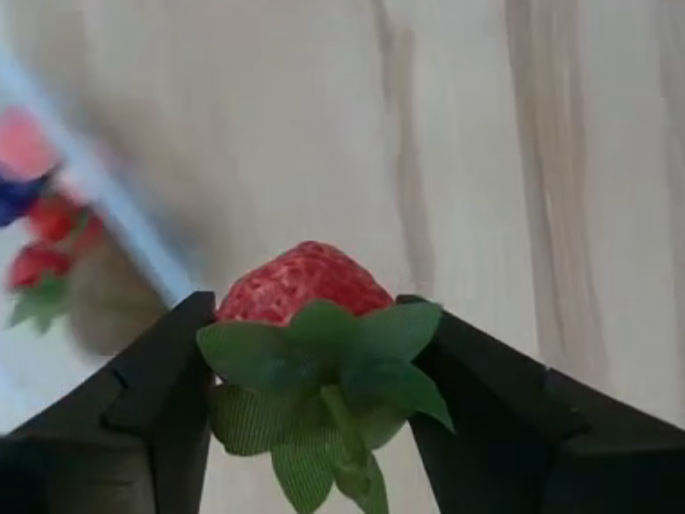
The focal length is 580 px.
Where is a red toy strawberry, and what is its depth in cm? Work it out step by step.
Pixel: (301, 277)
Opposite edges: (227, 293), (369, 272)
Size in the image = sqrt((369 - 227)^2 + (293 - 272)^2) = 144 px
True size: about 2.5 cm
Depth = focal length * true size / size in the image = 580 * 2.5 / 144 = 10.1 cm
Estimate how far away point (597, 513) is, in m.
0.052
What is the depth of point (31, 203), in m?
0.278
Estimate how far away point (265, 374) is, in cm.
8.4
